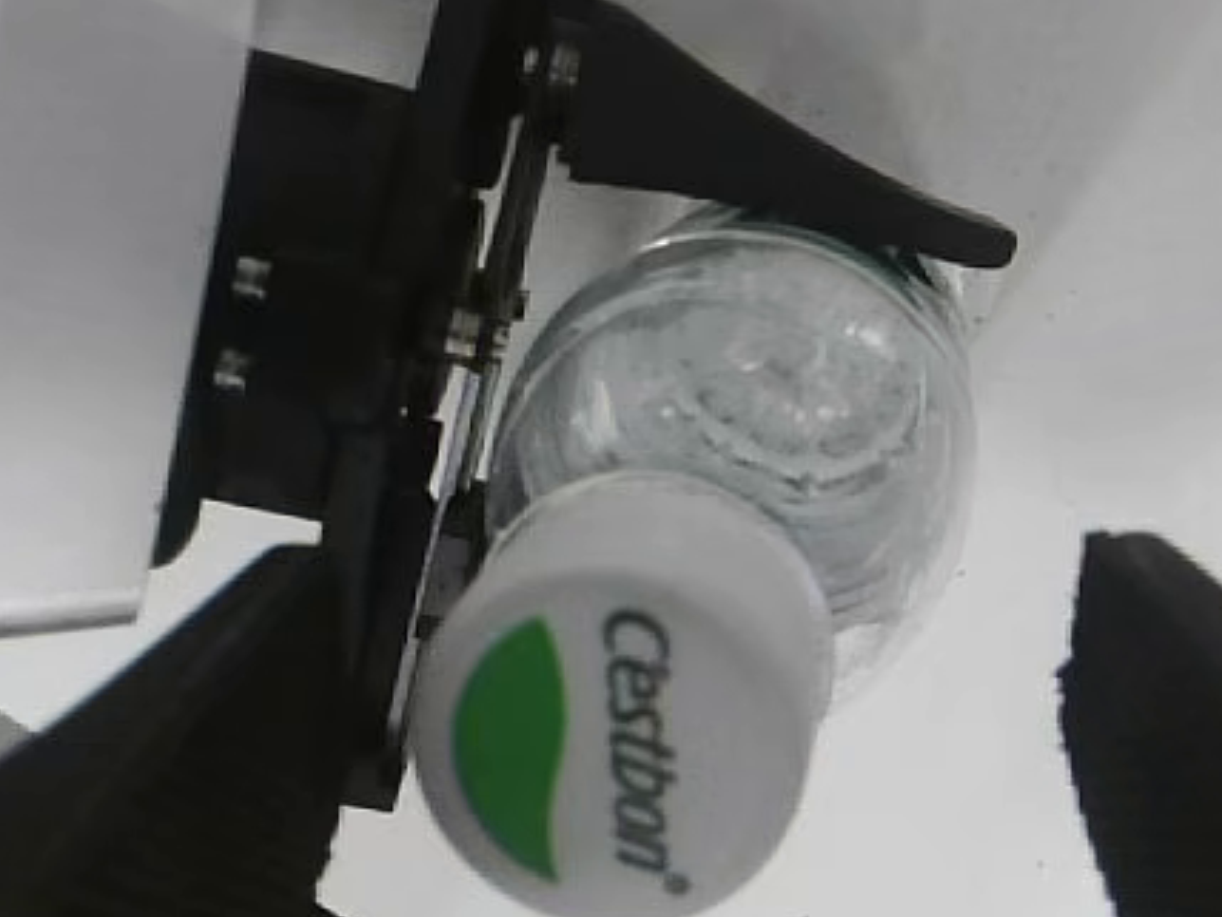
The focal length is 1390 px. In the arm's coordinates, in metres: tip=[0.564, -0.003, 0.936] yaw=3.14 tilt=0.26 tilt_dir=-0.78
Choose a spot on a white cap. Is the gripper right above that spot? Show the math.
White cap: pixel (625, 687)
Where the gripper would land: (711, 645)
Gap right in the image ≈ -0.003 m
Gap up in the image ≈ 0.005 m (measured parallel to the ground, though from here the point appears below the landing spot)
Image right, in the arm's axes = (cos(yaw), sin(yaw)) = (cos(3.14), sin(3.14)) = (-1.000, 0.002)
Image up, in the arm's axes = (-sin(yaw), cos(yaw)) = (-0.002, -1.000)
Move = gap right × image right + gap up × image up = -0.003 × (-1.000, 0.002) + 0.005 × (-0.002, -1.000) = (0.003, -0.005) m
Target = tip + move = (0.564, -0.003) + (0.003, -0.005) = (0.567, -0.008) m
Distance to move = √(0.003² + (-0.005)²) = 0.006 m
Lined up (within 0.02 m)? 0.006 < 0.02, so yes
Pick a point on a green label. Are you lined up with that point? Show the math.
Green label: pixel (511, 704)
Where the gripper would land: (711, 645)
Gap right in the image ≈ -0.012 m
Gap up in the image ≈ 0.003 m
Image right, in the arm's axes = (cos(yaw), sin(yaw)) = (cos(3.14), sin(3.14)) = (-1.000, 0.002)
Image up, in the arm's axes = (-sin(yaw), cos(yaw)) = (-0.002, -1.000)
Move = gap right × image right + gap up × image up = -0.012 × (-1.000, 0.002) + 0.003 × (-0.002, -1.000) = (0.012, -0.003) m
Target = tip + move = (0.564, -0.003) + (0.012, -0.003) = (0.576, -0.006) m
Distance to move = √(0.012² + (-0.003)²) = 0.012 m
Lined up (within 0.02 m)? 0.012 < 0.02, so yes
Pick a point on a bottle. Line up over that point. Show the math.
Bottle: pixel (727, 496)
Where the gripper would land: (711, 645)
Gap right in the image ≈ 0.001 m
Gap up in the image ≈ 0.012 m
Image right, in the arm's axes = (cos(yaw), sin(yaw)) = (cos(3.14), sin(3.14)) = (-1.000, 0.002)
Image up, in the arm's axes = (-sin(yaw), cos(yaw)) = (-0.002, -1.000)
Move = gap right × image right + gap up × image up = 0.001 × (-1.000, 0.002) + 0.012 × (-0.002, -1.000) = (-0.001, -0.012) m
Target = tip + move = (0.564, -0.003) + (-0.001, -0.012) = (0.563, -0.015) m
Distance to move = √((-0.001)² + (-0.012)²) = 0.012 m
Lined up before the move (within 0.02 m)? 0.012 < 0.02, so yes
